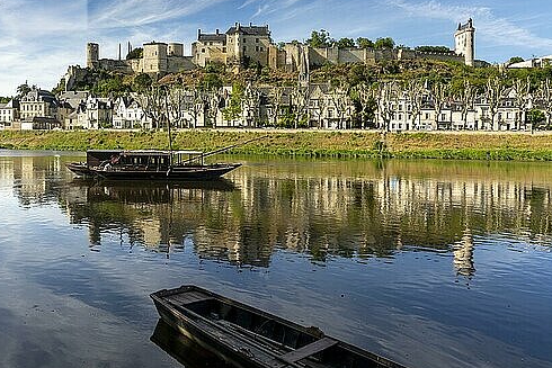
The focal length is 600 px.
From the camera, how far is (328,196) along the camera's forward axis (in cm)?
3913

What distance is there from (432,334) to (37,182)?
38.8m

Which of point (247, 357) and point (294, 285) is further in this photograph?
point (294, 285)

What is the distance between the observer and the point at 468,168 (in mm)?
63439

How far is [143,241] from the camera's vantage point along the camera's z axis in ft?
80.1

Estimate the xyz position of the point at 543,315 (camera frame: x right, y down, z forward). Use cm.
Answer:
(707, 348, 1628)

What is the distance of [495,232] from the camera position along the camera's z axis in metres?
28.0

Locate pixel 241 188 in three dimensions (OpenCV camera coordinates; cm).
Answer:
(-249, 33, 4355)

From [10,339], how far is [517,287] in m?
14.5

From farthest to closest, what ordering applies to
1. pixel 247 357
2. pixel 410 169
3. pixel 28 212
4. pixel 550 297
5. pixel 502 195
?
1. pixel 410 169
2. pixel 502 195
3. pixel 28 212
4. pixel 550 297
5. pixel 247 357

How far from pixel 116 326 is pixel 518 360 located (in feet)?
30.2

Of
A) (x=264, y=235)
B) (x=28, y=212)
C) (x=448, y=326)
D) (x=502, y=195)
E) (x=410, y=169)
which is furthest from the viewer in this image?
(x=410, y=169)

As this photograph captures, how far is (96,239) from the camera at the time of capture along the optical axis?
2487cm

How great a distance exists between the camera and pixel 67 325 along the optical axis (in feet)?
48.0

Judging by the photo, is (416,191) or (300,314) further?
(416,191)

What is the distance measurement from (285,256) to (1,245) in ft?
36.7

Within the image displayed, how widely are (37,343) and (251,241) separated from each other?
12149 millimetres

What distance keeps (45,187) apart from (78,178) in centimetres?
712

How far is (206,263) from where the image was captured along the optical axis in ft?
68.1

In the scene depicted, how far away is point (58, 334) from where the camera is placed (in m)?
14.0

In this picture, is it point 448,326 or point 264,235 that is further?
point 264,235

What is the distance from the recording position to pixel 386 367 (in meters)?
10.3

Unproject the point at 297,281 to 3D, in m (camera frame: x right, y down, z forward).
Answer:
(0.67, 3.03, 18.74)
